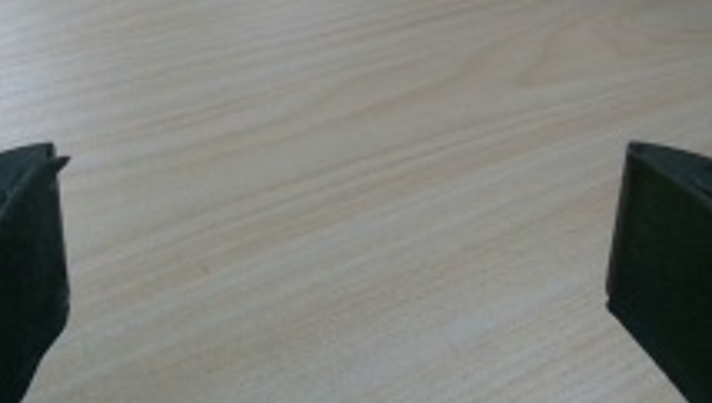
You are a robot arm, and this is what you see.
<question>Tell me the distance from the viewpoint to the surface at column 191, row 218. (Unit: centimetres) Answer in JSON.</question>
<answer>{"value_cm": 24.2}</answer>
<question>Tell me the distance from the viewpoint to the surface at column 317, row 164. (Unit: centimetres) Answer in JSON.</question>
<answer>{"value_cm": 27.3}</answer>
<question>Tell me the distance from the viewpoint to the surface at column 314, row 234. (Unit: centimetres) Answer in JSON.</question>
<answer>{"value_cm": 24.6}</answer>
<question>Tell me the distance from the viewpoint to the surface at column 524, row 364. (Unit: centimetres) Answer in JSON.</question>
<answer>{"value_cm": 22.1}</answer>
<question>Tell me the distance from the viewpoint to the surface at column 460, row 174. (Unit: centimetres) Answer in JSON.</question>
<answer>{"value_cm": 28.2}</answer>
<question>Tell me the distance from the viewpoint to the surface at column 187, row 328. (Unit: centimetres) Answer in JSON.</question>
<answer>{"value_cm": 21.0}</answer>
